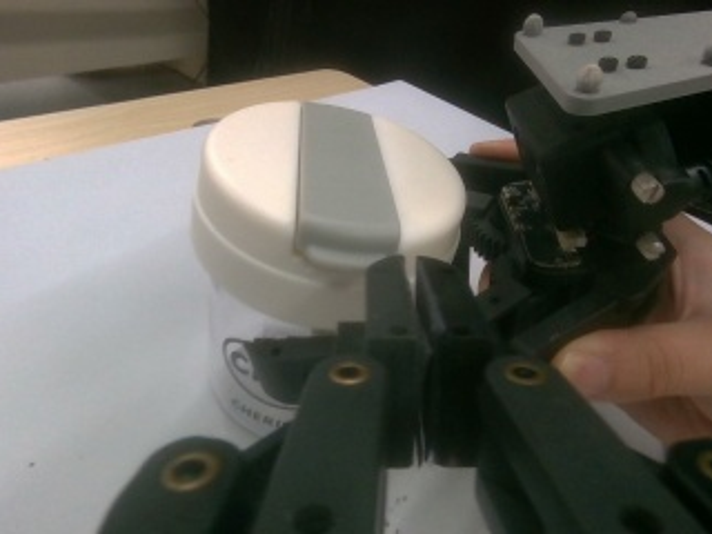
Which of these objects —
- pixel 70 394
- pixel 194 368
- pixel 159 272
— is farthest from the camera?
pixel 159 272

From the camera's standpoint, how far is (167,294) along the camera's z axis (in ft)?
0.793

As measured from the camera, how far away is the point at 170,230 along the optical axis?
28.0 centimetres

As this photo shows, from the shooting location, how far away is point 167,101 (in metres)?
0.457

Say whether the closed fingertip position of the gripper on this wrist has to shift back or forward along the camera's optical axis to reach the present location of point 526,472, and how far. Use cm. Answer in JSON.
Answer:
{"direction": "back", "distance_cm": 5.5}

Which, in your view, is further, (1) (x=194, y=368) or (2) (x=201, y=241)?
(1) (x=194, y=368)

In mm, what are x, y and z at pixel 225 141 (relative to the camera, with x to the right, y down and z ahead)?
(-33, -32, 123)

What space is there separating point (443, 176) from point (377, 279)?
2.26 inches

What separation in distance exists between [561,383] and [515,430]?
0.040ft

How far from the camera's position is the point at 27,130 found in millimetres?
368

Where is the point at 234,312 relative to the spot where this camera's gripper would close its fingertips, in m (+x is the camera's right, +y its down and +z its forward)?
(-0.045, 0.006, 0.021)

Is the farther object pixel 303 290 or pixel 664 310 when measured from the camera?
pixel 664 310

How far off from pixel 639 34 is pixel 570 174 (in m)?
0.046

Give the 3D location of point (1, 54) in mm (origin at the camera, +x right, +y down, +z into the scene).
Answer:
(-919, -551, 1244)

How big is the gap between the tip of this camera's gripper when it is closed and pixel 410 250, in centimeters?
1.3

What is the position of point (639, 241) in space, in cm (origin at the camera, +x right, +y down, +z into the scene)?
(7.0, -0.6, 11.8)

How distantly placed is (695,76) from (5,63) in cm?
160.7

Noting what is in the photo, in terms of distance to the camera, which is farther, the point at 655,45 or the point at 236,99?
the point at 236,99

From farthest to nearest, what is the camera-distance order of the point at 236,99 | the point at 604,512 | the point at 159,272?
the point at 236,99, the point at 159,272, the point at 604,512

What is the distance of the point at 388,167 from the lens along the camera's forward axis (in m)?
0.132

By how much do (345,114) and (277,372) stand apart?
0.092 metres

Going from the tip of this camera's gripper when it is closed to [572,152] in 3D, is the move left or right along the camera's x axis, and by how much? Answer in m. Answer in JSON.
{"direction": "right", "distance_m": 0.041}

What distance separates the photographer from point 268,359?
11.4cm

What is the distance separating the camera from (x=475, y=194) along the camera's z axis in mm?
180

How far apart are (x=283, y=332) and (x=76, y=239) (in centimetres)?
19.1

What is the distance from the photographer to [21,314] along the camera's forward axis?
0.215 meters

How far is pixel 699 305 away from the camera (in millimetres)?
143
